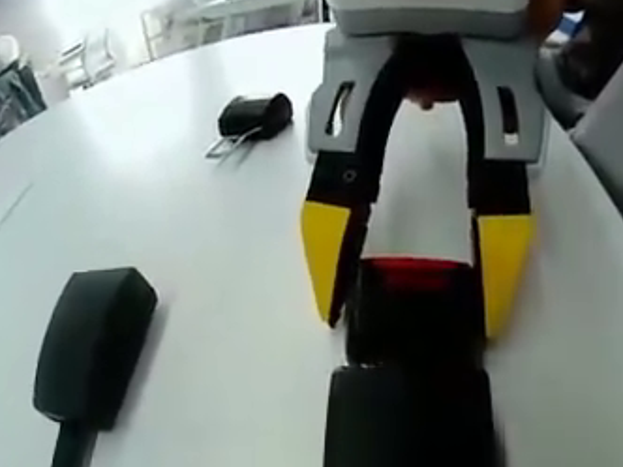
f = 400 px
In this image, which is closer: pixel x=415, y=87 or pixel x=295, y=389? Pixel x=295, y=389.
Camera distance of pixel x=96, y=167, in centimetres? 35 centimeters.
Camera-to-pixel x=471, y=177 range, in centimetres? 15 centimeters.
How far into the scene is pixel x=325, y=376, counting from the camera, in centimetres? 15 centimeters.
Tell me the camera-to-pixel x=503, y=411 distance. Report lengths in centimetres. 12 centimeters.
